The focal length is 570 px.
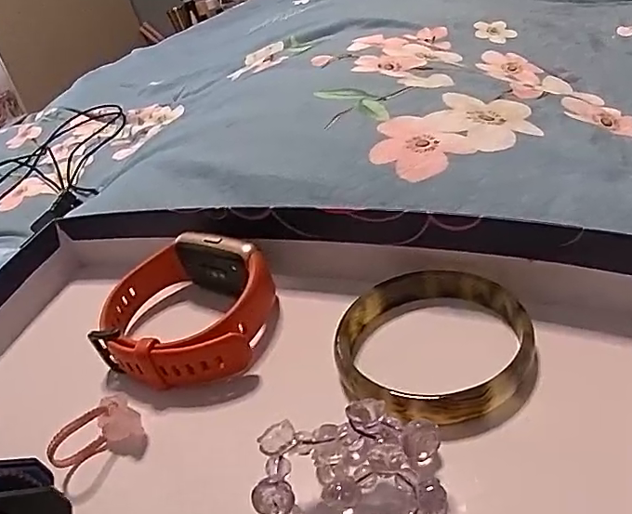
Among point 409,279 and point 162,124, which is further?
point 162,124

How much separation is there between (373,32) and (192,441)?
2.174 feet

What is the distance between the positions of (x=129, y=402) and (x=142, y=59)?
3.919 ft

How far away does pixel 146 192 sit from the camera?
487mm

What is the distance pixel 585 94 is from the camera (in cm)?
55.3

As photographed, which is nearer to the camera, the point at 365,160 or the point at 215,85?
the point at 365,160

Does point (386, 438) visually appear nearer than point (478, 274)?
Yes

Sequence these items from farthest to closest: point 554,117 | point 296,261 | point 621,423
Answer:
point 554,117, point 296,261, point 621,423

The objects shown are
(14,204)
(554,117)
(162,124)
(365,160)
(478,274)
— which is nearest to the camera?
(478,274)

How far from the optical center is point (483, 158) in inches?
15.88

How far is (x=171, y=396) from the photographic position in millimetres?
185

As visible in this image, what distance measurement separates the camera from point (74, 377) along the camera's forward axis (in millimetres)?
209

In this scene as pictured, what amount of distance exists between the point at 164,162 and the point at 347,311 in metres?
0.377

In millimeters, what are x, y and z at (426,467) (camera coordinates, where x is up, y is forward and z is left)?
(-52, 137, -29)

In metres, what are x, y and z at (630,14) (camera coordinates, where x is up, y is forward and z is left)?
(0.503, 0.901, -0.579)

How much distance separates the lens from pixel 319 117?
0.482 meters

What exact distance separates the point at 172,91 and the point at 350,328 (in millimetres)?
871

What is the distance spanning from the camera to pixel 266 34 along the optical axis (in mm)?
936

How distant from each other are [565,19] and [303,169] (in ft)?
2.239

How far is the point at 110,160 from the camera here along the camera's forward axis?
0.769 metres

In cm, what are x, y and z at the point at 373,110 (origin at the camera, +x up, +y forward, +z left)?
(12.7, 47.7, -4.8)

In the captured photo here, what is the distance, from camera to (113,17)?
258.0 centimetres

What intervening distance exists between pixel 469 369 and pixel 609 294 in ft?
0.174
